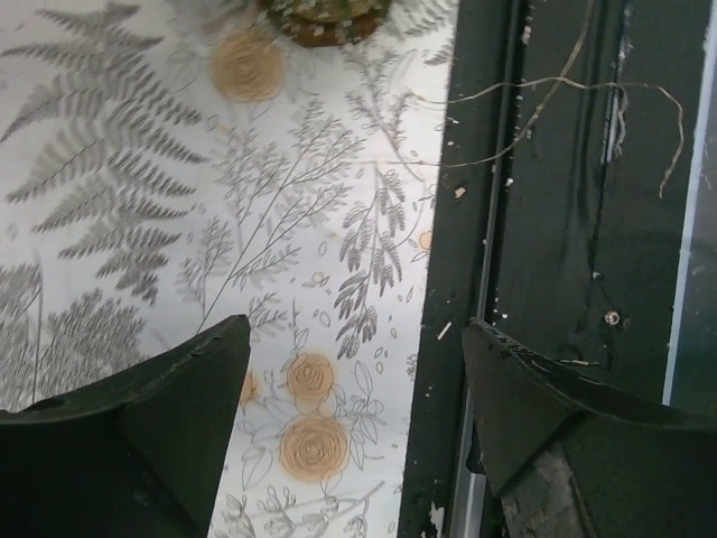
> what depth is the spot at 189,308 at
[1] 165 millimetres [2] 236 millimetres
2
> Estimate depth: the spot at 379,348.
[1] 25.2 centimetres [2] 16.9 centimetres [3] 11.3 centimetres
1
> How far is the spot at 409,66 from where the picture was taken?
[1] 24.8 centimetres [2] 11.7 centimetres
1
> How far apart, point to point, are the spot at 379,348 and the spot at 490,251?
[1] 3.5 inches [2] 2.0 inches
1
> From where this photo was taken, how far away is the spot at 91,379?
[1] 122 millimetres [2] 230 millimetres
2
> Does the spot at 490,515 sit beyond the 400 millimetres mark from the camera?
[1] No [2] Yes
1
